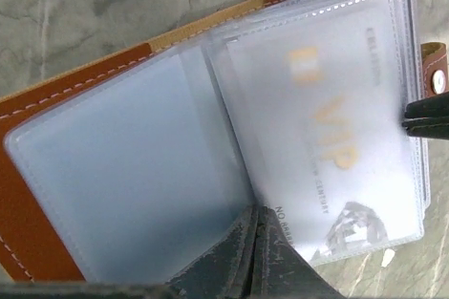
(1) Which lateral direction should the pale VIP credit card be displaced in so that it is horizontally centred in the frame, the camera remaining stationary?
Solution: left
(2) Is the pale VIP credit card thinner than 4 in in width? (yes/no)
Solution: yes
